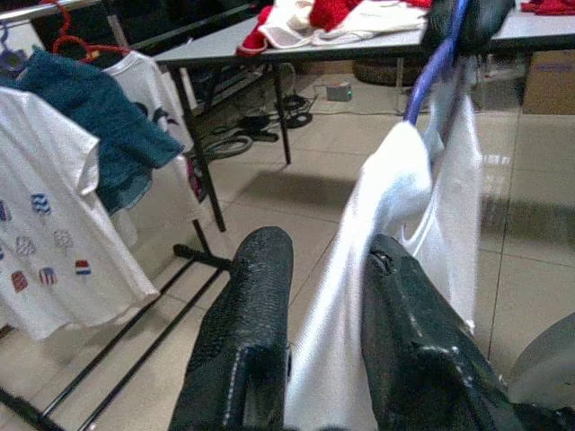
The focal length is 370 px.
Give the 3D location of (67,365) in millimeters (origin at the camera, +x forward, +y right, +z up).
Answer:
(1090, -677, -446)

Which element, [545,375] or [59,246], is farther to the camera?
[59,246]

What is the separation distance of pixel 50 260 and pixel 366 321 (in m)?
0.966

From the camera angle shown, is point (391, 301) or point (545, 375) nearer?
point (391, 301)

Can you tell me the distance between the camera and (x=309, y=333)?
0.088m

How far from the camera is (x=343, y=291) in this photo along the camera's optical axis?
0.090 m

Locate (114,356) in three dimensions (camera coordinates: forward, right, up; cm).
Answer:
(108.4, -53.3, -42.0)

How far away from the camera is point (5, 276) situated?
2.681 feet

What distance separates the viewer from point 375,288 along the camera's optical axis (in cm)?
7.5

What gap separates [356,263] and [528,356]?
1.726 feet

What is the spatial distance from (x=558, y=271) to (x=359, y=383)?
4.183ft

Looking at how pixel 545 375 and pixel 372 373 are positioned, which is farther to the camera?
pixel 545 375

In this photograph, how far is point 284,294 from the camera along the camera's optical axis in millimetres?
71

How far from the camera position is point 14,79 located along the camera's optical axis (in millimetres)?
743

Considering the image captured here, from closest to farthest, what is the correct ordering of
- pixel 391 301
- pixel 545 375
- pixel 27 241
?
pixel 391 301, pixel 545 375, pixel 27 241

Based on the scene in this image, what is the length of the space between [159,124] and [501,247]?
112.3 centimetres

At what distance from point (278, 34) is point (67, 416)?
1.143 meters

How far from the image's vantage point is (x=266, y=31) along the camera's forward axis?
3.077ft

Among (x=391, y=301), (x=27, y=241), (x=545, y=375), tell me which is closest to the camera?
(x=391, y=301)

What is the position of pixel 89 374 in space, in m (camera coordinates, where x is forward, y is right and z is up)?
(1.049, -0.589, -0.459)

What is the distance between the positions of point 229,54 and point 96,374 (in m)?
0.983

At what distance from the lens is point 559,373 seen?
0.445 m

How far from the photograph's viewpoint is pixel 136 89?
89.9 centimetres
